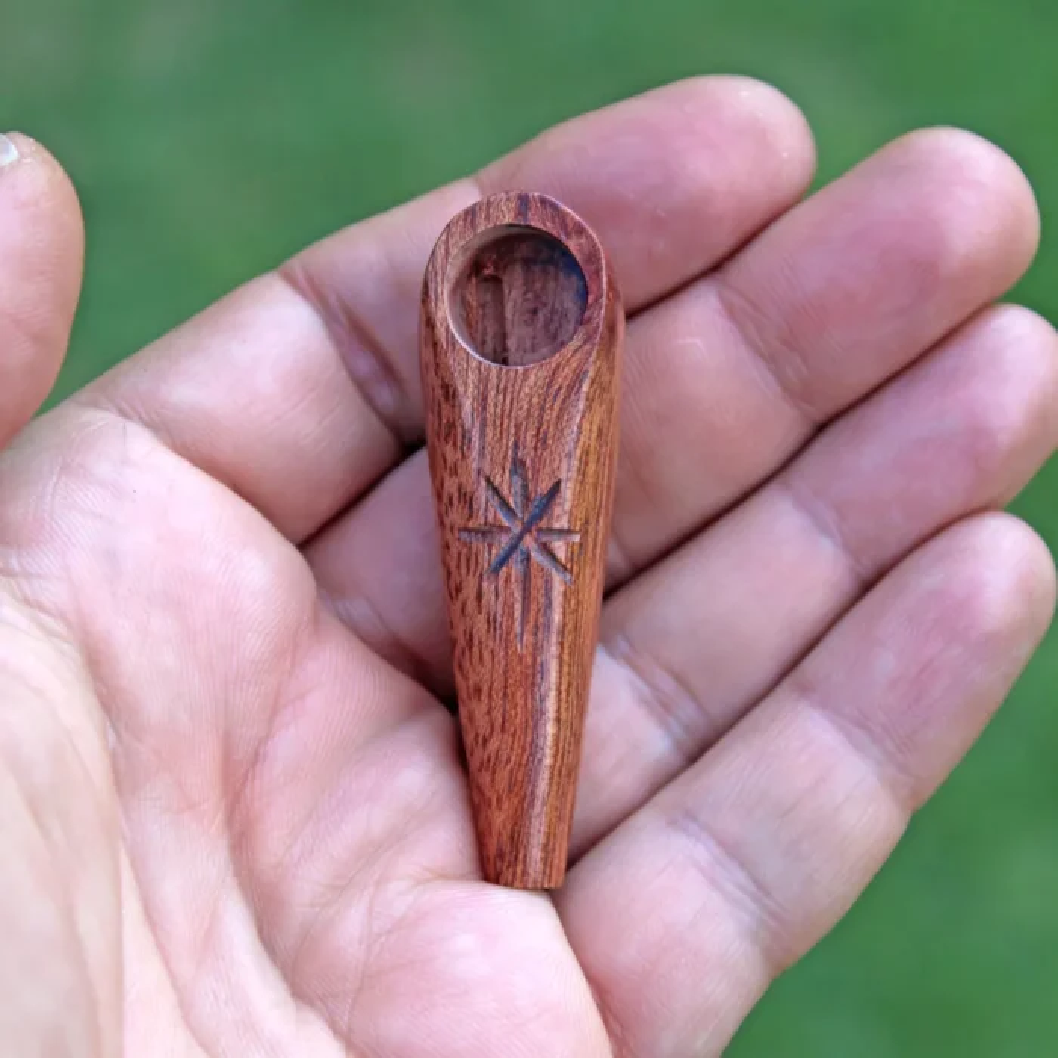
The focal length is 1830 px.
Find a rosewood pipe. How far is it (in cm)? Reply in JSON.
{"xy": [523, 507], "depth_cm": 19.6}
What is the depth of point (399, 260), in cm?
21.1
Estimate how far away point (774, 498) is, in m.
0.212
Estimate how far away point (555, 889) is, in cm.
20.2
